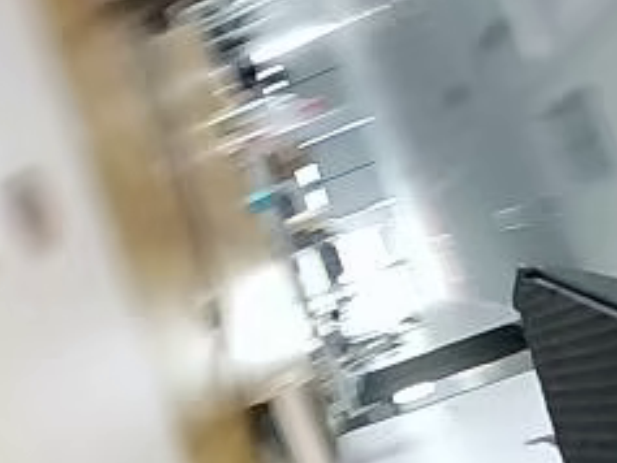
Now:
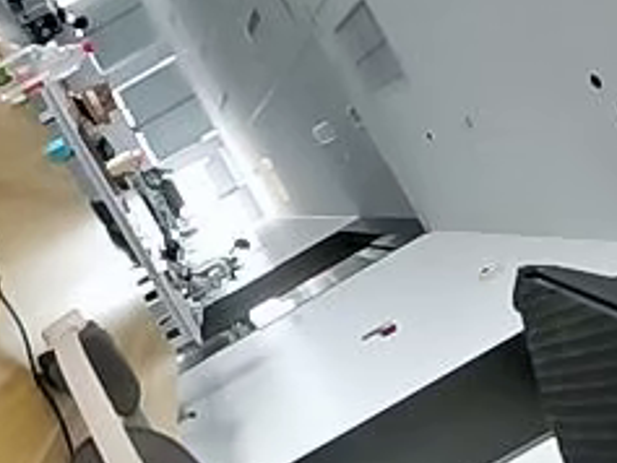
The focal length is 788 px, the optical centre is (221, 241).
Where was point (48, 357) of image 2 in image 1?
[262, 407]
